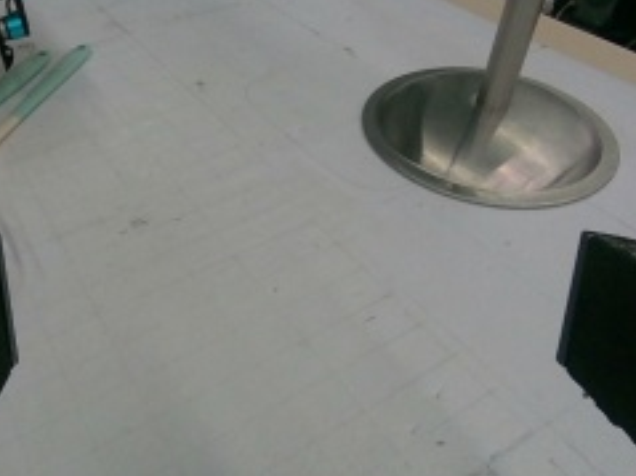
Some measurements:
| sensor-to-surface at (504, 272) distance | 28.8cm |
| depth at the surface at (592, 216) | 32.2cm |
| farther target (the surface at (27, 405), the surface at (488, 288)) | The surface at (488, 288) |
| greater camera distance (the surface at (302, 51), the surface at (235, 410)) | The surface at (302, 51) |
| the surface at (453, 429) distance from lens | 22.8cm |
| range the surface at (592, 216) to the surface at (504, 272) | 6.9cm |
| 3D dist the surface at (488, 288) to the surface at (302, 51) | 24.6cm |
